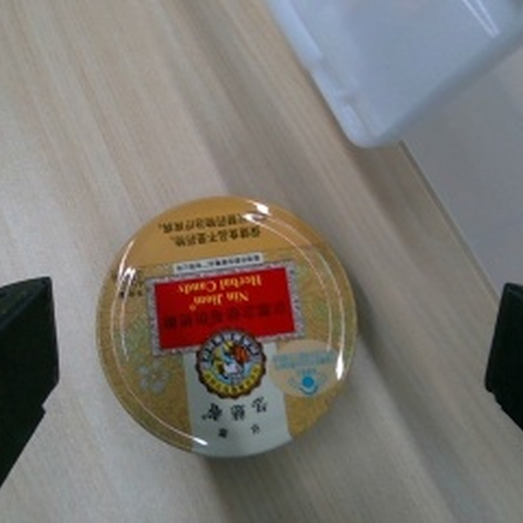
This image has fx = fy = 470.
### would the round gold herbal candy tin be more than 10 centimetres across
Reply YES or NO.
NO

